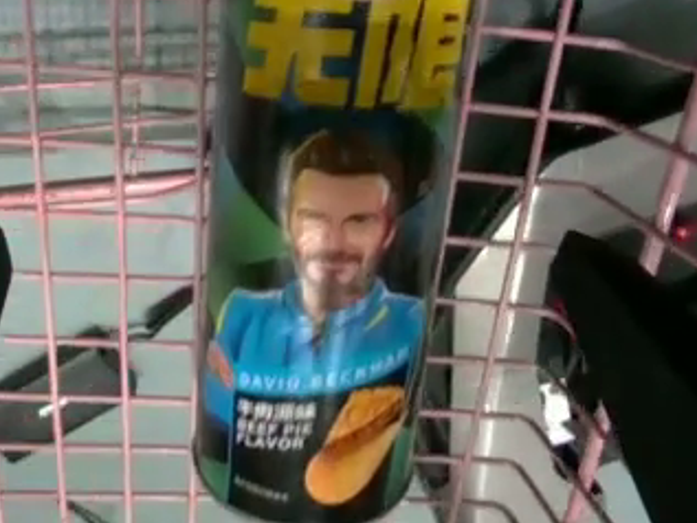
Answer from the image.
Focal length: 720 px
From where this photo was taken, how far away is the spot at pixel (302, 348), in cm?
17.1 cm
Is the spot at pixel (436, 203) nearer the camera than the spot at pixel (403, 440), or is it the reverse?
The spot at pixel (436, 203)
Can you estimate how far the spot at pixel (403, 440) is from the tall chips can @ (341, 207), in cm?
7.3 cm
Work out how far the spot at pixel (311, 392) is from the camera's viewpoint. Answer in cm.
17.6 cm
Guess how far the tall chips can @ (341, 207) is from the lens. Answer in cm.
15.8 cm
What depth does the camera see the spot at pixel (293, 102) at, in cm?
15.2 cm
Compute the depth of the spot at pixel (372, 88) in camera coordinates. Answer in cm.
15.0 cm
